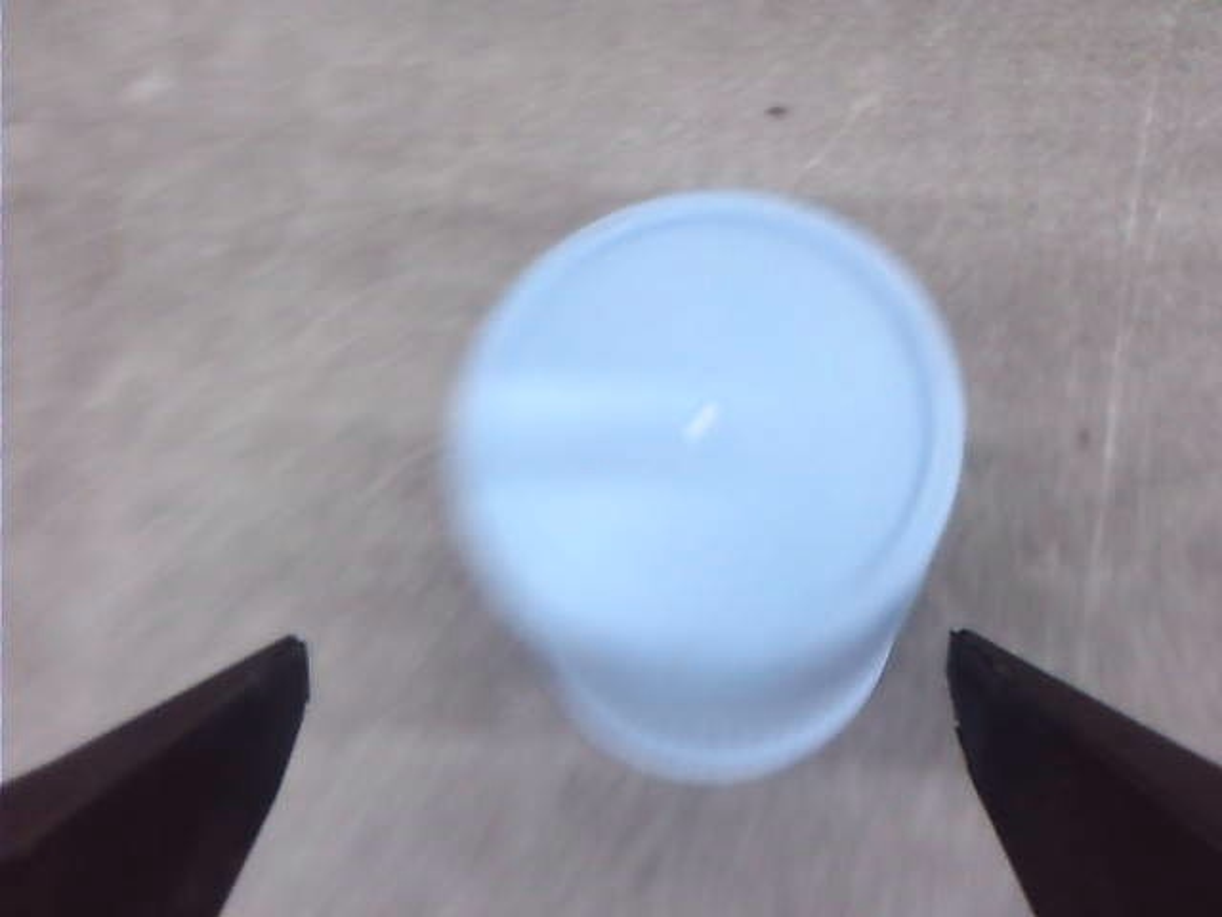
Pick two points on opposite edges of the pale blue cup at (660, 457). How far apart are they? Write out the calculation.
Real span ≈ 5.7 cm
Edge pixels: (465, 368), (922, 576)
Span in pixels = sqrt((922 - 465)^2 + (576 - 368)^2) = 502 px
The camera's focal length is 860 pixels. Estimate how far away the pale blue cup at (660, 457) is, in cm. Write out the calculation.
Distance from the camera = focal length * real span / span in pixels = 860 * 5.7 / 502 = 9.8 cm
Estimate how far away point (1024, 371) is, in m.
0.207
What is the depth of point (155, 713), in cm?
9.7
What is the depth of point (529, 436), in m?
0.099
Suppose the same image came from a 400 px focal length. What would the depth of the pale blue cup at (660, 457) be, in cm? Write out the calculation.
Distance from the camera = focal length * real span / span in pixels = 400 * 5.7 / 502 = 4.5 cm
